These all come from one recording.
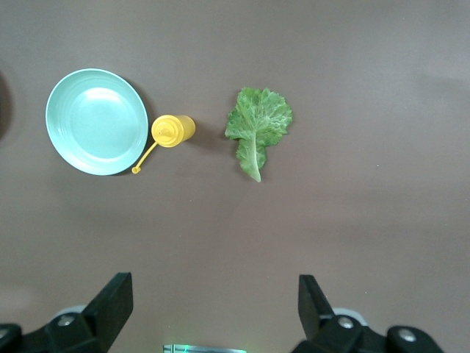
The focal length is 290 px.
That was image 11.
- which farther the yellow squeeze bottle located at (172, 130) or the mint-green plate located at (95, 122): The mint-green plate
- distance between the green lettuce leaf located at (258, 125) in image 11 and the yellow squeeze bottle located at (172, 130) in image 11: 18.1 cm
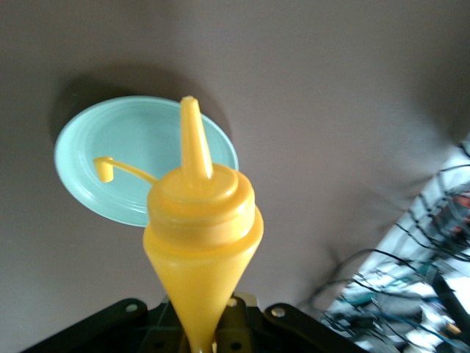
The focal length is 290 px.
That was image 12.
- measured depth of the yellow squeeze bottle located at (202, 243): 9.0 cm
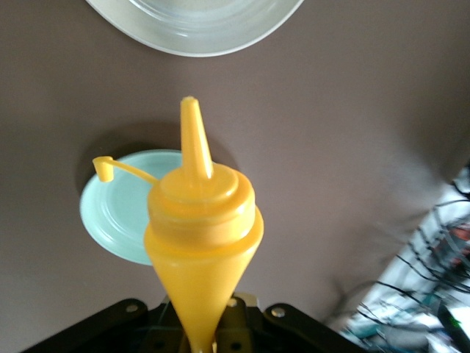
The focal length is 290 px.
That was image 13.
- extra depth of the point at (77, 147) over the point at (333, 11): 4.9 cm
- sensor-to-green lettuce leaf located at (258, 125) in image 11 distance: 53.0 cm
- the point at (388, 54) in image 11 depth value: 51.3 cm
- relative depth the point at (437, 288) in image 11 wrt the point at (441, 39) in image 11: 10.6 cm
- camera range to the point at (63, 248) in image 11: 62.7 cm
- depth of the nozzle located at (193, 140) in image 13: 9.2 cm
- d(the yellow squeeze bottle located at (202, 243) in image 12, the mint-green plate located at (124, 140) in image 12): 26.0 cm
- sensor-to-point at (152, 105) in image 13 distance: 28.6 cm
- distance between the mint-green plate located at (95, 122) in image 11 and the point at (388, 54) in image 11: 56.8 cm
